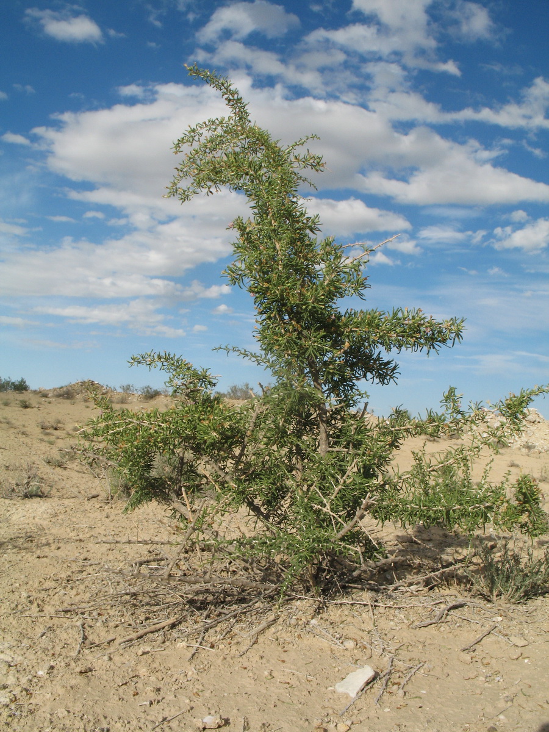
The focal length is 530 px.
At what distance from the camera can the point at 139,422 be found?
375 cm

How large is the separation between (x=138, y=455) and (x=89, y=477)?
6.93 meters

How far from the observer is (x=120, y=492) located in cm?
840

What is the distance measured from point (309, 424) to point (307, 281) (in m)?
1.12

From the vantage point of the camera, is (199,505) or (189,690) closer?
(189,690)

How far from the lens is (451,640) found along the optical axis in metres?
3.99

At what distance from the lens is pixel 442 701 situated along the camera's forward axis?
10.5 ft

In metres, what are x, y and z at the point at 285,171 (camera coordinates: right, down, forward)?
(0.08, -1.52, 4.15)

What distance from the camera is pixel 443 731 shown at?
2.92 metres

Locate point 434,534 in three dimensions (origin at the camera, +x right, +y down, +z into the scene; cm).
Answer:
(214, 224, 709)

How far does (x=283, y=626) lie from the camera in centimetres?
407

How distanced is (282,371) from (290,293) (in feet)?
1.82

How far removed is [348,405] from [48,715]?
2.71 metres

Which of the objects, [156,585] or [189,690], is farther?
[156,585]

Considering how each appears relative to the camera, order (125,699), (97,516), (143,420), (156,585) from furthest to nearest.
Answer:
1. (97,516)
2. (156,585)
3. (143,420)
4. (125,699)

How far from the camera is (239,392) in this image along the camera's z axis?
1991 centimetres

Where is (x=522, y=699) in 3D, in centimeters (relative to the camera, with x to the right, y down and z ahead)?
(150, 202, 322)

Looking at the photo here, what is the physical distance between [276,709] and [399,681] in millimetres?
846

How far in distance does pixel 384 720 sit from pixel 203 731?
1020mm

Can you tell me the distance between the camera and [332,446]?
13.6 feet

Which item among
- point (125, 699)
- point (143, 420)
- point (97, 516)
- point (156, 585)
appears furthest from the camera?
point (97, 516)

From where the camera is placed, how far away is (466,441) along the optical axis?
16859 mm
